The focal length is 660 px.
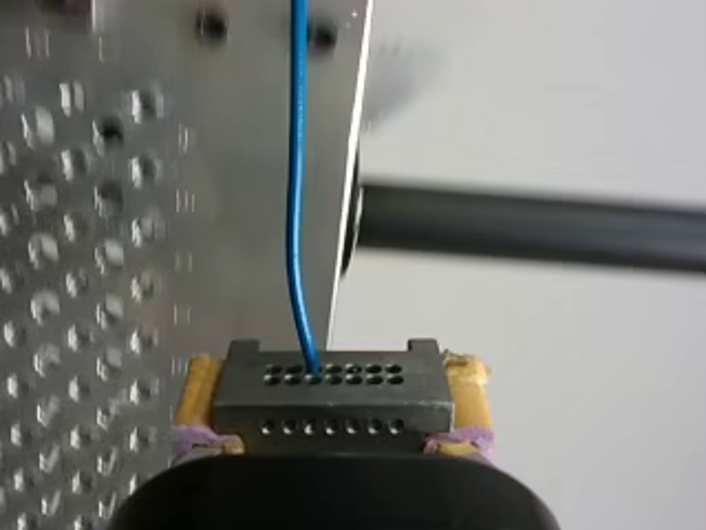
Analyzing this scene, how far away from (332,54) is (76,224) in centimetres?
9.3

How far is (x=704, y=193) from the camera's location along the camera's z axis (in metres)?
0.261

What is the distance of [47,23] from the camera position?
0.595 ft

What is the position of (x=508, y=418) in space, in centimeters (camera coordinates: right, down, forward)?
(6.4, 6.3, 27.5)

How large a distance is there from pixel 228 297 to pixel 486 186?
10.6cm

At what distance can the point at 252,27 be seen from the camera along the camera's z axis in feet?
0.621

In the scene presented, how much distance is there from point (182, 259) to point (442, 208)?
9.6 cm

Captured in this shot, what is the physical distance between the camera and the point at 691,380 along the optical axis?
278 millimetres

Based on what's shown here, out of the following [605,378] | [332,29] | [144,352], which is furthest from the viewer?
[605,378]

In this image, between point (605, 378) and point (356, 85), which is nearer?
point (356, 85)

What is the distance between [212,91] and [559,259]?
141mm

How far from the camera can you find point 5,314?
20.8 cm

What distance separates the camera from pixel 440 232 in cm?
24.5

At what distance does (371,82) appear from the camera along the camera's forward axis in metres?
0.229

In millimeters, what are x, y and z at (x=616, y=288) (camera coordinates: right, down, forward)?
(101, 9, 261)

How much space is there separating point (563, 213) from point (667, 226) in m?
0.040

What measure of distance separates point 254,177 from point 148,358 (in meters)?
0.071

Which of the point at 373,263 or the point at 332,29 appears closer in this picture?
the point at 332,29

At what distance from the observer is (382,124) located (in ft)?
0.774

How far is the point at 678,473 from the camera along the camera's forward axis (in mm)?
294

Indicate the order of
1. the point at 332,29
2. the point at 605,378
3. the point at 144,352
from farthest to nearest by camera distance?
the point at 605,378, the point at 144,352, the point at 332,29

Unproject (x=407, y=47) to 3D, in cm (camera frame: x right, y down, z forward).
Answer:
(1.8, -7.2, 22.3)
